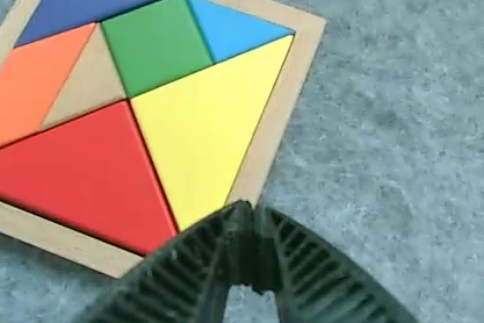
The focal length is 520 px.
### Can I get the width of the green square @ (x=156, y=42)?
Approximately 35 mm

